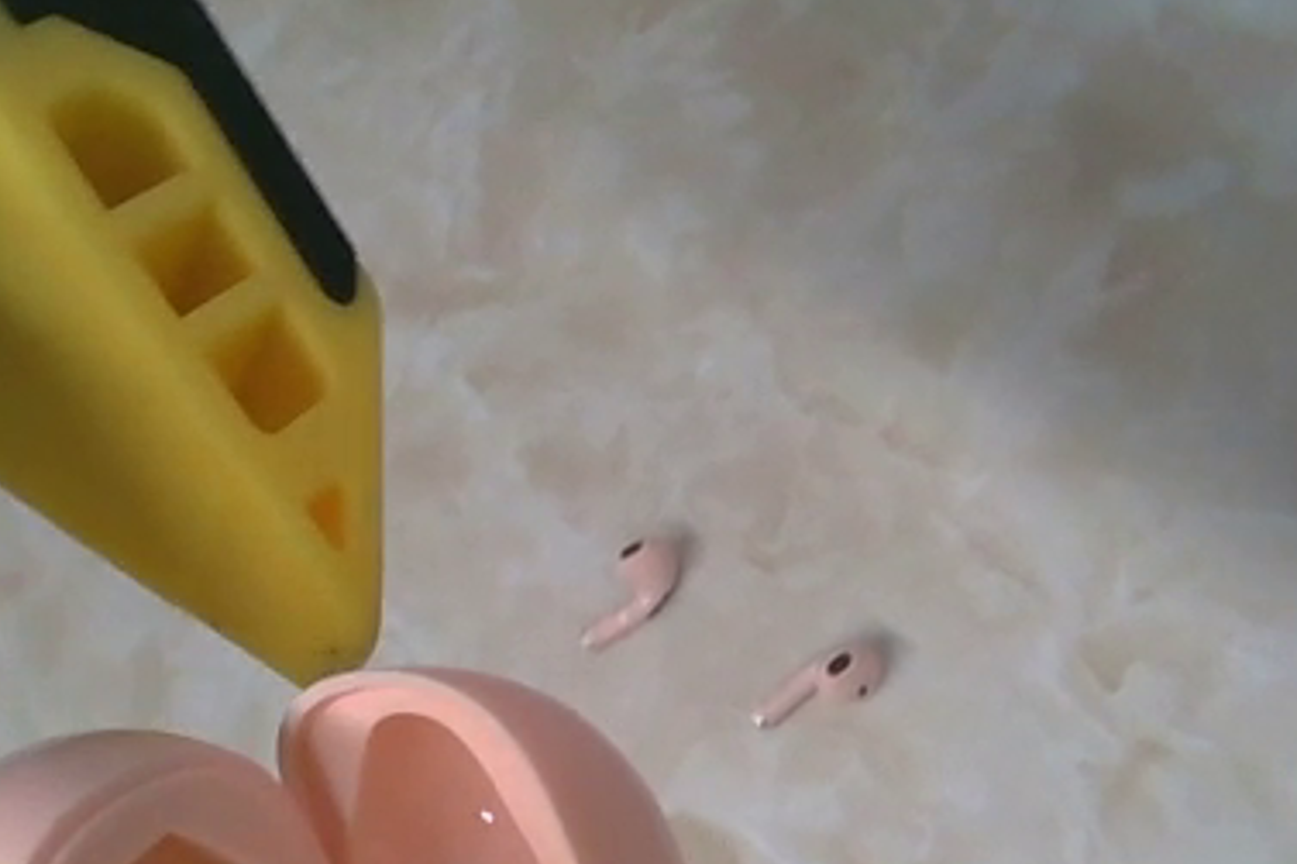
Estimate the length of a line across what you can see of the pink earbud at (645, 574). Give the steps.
Physical span ≈ 2.9 cm
Edge pixels: (615, 641), (662, 538)
Apparent span = √((662 - 615)² + (641 - 538)²) = 113 px
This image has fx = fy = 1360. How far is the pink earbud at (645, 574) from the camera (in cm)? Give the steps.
Depth = focal length × physical span / apparent span = 1360 × 2.9 / 113 = 34.9 cm
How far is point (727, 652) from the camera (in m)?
0.332
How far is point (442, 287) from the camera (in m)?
0.413
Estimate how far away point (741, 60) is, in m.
0.399
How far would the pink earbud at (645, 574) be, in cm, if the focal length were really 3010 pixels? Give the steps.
Depth = focal length × physical span / apparent span = 3010 × 2.9 / 113 = 77.2 cm
